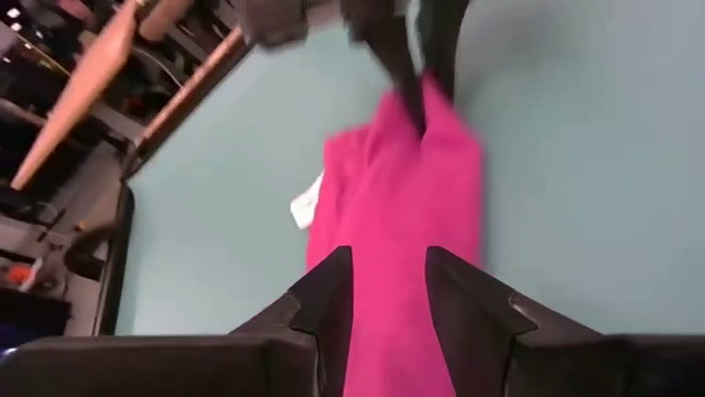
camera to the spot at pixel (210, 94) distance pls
The spot at pixel (210, 94) is at a depth of 505 mm.
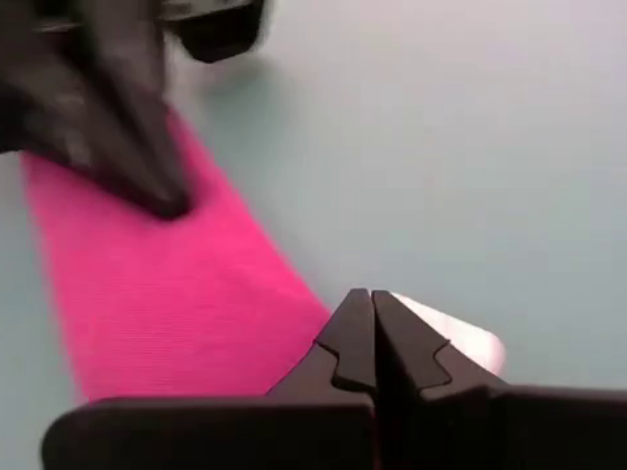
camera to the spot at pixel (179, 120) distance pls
The spot at pixel (179, 120) is at a depth of 208 mm.
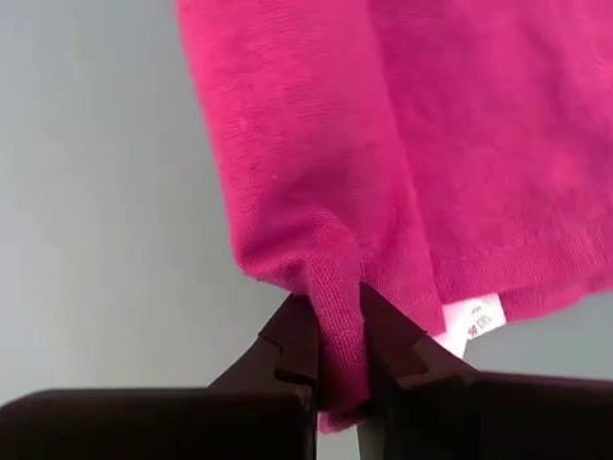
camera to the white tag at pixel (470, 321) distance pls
The white tag at pixel (470, 321) is at a depth of 139 mm.
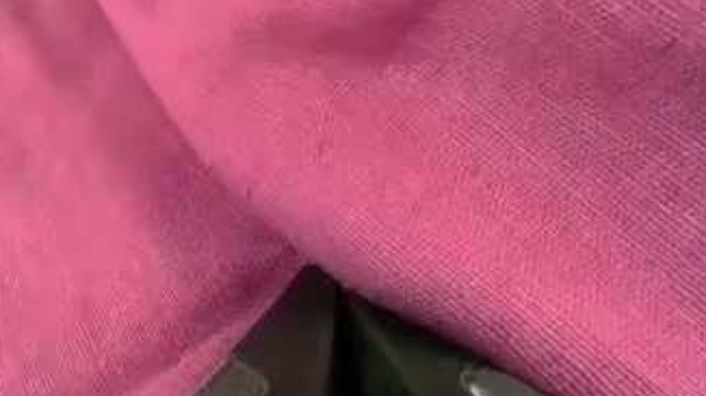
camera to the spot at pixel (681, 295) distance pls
The spot at pixel (681, 295) is at a depth of 84 mm.
